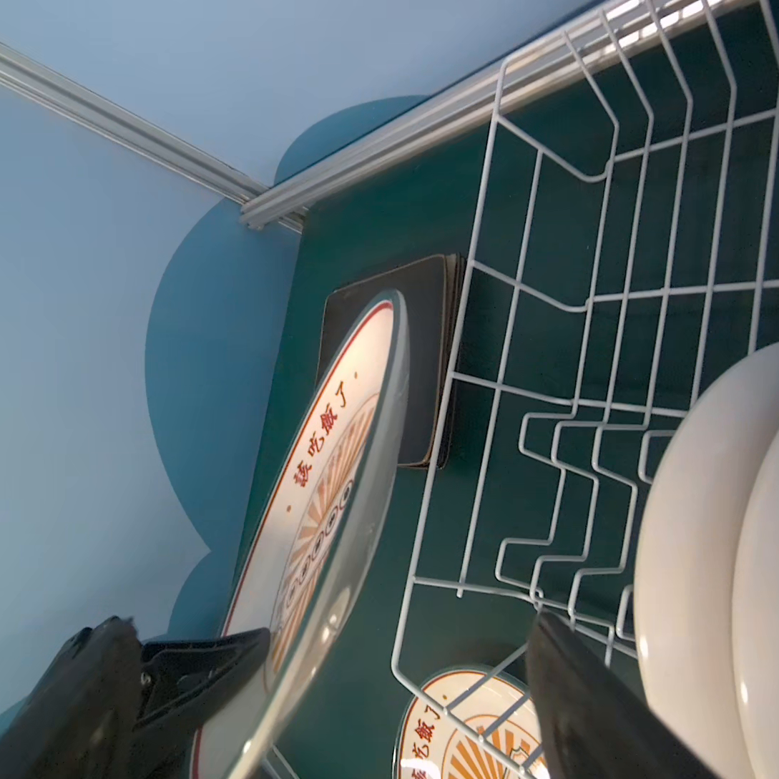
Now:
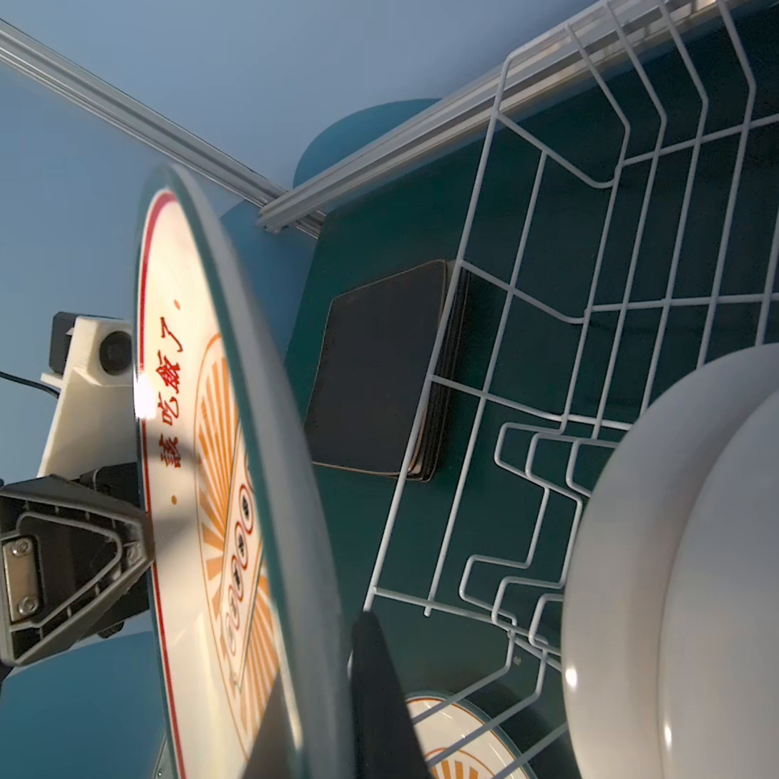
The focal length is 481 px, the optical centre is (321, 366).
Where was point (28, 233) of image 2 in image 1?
[8, 246]
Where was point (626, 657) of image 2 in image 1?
[698, 627]
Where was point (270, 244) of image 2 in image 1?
[253, 240]
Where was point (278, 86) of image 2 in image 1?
[263, 85]
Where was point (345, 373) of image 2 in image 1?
hidden
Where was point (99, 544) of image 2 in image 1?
moved
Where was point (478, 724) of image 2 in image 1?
[518, 694]
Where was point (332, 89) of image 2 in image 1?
[318, 88]
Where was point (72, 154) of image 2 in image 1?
[48, 161]
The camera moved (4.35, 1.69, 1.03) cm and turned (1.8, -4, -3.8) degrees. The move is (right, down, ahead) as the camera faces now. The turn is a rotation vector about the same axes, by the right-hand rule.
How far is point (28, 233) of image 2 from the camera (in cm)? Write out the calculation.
In image 1: (8, 246)
Lens distortion: small, but non-square pixels can throw off triangulation
Depth ≈ 66.5 cm
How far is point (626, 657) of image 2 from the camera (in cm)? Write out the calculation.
In image 1: (698, 627)
Lens distortion: small, but non-square pixels can throw off triangulation
Depth ≈ 14.1 cm
